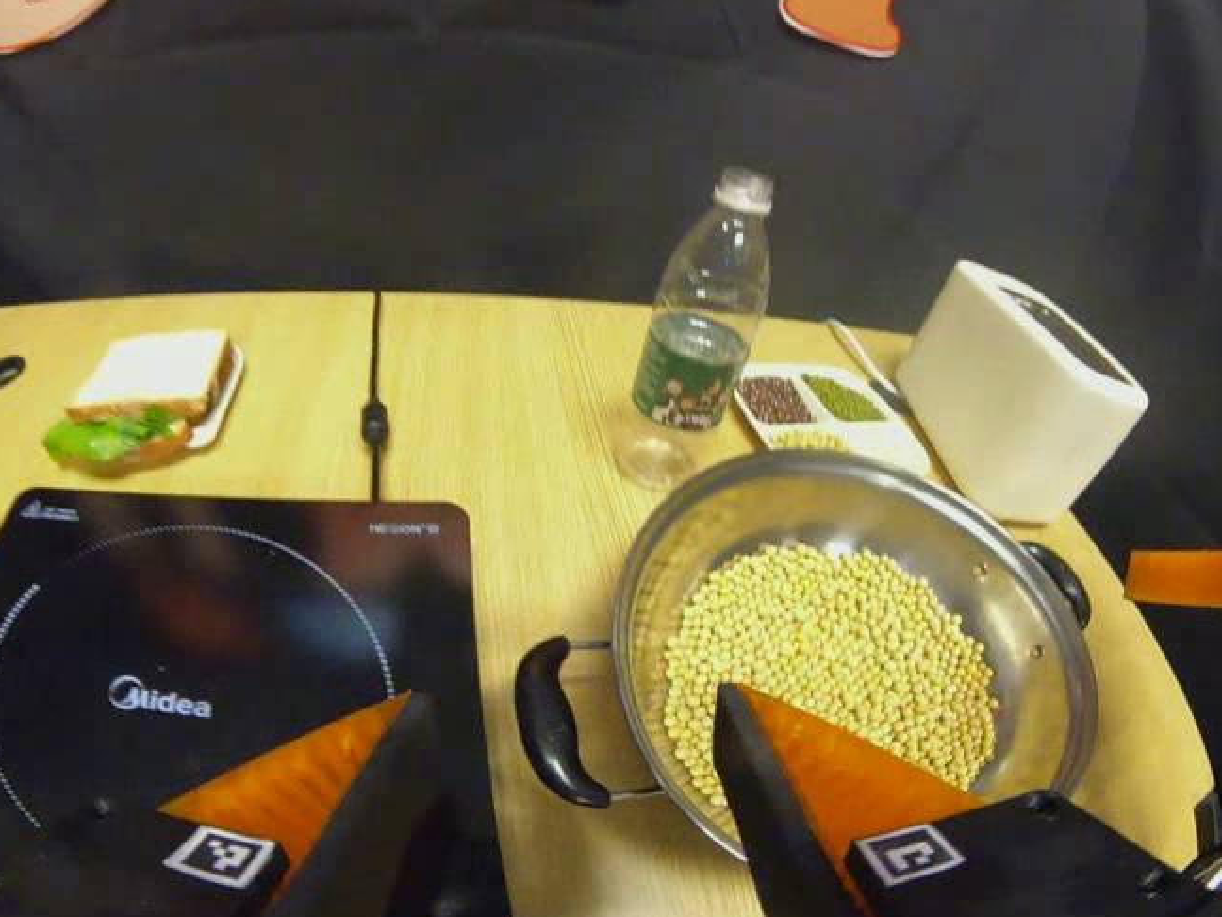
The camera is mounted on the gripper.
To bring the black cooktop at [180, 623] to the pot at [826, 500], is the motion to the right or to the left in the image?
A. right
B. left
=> A
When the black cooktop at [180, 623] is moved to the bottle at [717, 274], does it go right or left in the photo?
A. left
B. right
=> B
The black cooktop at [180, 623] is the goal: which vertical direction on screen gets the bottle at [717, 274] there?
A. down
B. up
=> A
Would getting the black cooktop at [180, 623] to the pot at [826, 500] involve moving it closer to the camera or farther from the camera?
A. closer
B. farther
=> B
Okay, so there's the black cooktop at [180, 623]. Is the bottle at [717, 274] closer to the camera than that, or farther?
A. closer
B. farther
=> B
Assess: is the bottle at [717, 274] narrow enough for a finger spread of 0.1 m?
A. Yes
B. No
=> A
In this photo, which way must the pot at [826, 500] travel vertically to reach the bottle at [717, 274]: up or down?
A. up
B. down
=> A
